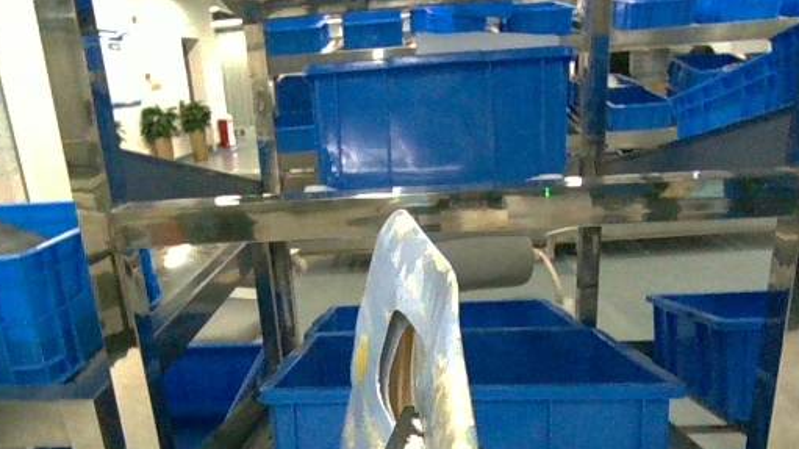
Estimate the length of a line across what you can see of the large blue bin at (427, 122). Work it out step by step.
True size ~ 31.9 cm
Endpoints: (320, 130), (565, 113)
Size in pixels = sqrt((565 - 320)**2 + (130 - 113)**2) = 246 px
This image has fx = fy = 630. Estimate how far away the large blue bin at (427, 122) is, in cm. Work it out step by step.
Depth = focal length * true size / size in pixels = 630 * 31.9 / 246 = 81.7 cm
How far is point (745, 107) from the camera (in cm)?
94.5
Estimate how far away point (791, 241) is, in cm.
54.7
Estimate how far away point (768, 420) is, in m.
0.60
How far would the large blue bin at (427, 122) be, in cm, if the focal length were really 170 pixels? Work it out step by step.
Depth = focal length * true size / size in pixels = 170 * 31.9 / 246 = 22.0 cm
